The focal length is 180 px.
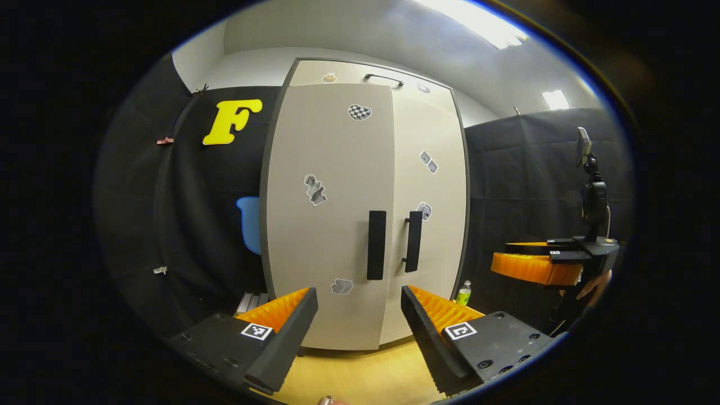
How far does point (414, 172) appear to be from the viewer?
16.81 inches

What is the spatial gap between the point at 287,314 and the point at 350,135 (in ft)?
1.156

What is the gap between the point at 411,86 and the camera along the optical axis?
44.1cm

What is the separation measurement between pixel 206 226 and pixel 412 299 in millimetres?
963

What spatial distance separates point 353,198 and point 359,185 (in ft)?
0.102

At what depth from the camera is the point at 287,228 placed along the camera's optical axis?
34.7cm

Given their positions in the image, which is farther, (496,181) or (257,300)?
(496,181)

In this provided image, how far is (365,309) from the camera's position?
1.169ft

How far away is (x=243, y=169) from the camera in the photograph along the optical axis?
745 mm

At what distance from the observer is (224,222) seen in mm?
706

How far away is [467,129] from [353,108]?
4.284ft

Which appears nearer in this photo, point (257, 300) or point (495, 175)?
point (257, 300)

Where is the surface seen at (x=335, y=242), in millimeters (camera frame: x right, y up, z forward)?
(-47, -85, 350)

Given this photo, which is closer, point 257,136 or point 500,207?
point 257,136

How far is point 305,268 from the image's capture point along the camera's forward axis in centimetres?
35.0

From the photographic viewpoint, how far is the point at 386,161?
346 millimetres

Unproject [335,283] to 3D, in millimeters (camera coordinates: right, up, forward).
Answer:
(-51, -192, 352)

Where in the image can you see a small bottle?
(461, 293)
